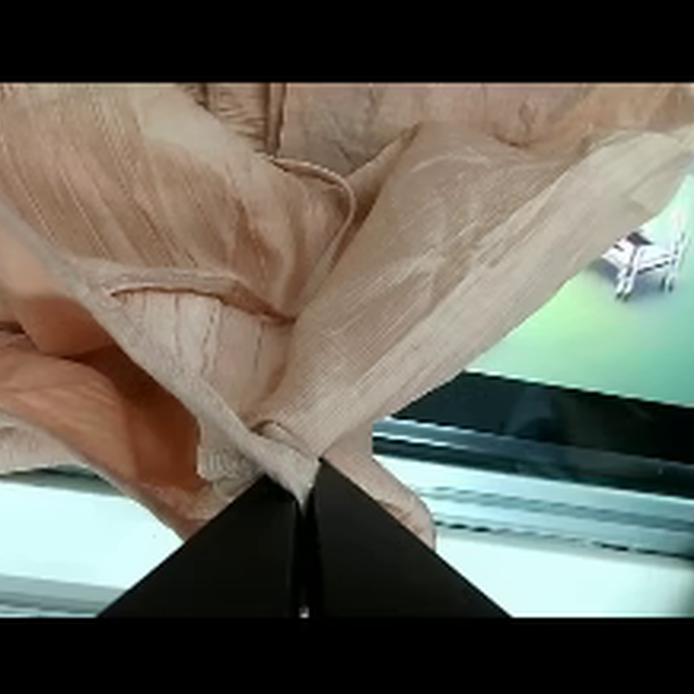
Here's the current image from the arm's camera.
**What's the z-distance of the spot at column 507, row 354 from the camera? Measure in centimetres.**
42.2 centimetres

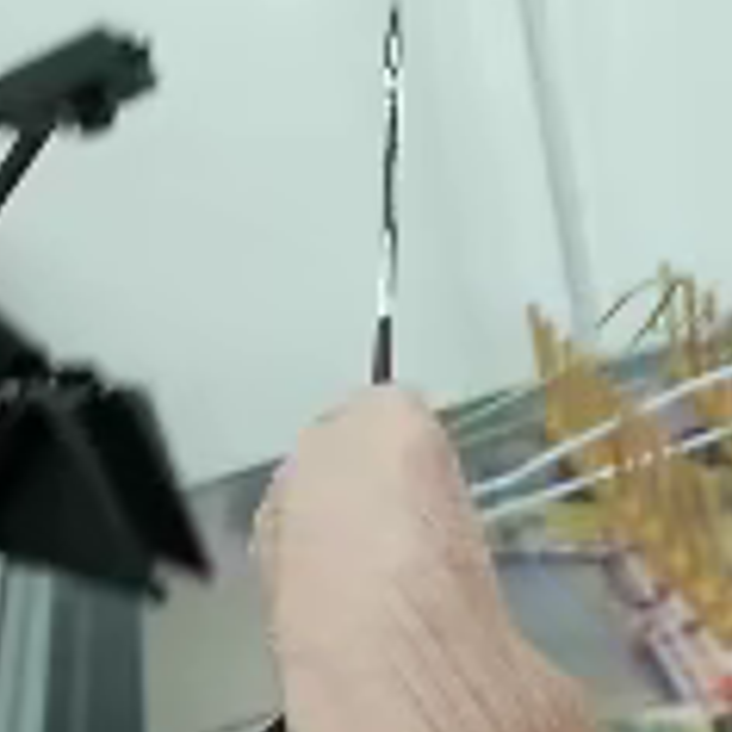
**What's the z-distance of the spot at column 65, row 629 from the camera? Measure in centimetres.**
102.2 centimetres

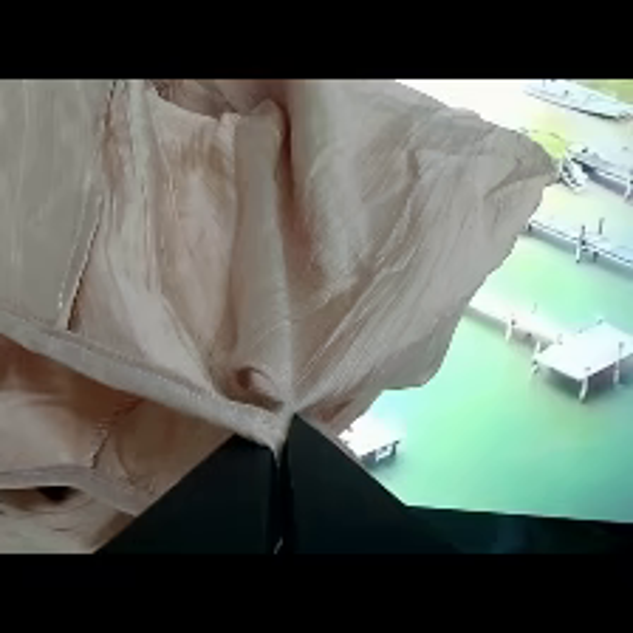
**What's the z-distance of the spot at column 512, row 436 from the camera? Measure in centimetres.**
40.4 centimetres

